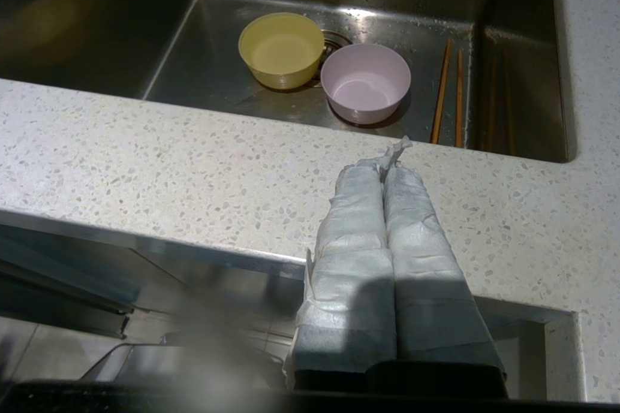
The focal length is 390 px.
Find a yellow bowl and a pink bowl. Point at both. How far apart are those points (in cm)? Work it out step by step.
Yellow bowl: at (282, 37), depth ≈ 57.1 cm
Pink bowl: at (364, 72), depth ≈ 55.5 cm
Difference across the image ≈ 13.4 cm
Depth difference = 57.1 − 55.5 = 1.6 cm
Straight-line distance = √(difference across the image² + depth difference²) = √(13.4² + 1.6²) = 13.5 cm
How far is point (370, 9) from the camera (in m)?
0.615
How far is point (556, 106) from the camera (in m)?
0.293
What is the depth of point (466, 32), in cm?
59.8
